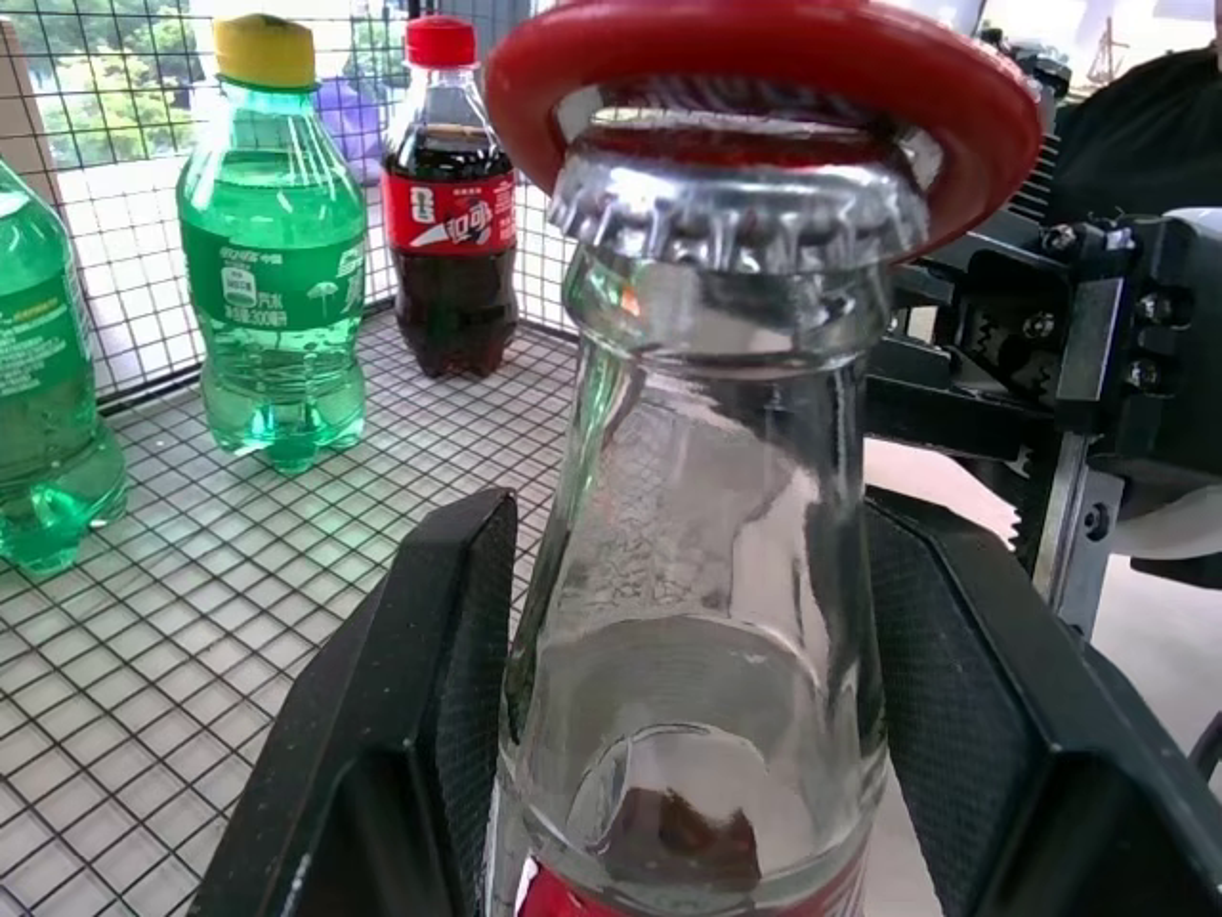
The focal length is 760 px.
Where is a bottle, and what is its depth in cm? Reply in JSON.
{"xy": [270, 195], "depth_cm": 24.6}
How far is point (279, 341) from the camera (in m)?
0.27
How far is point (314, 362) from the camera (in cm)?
28.1
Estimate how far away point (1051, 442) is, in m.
0.13
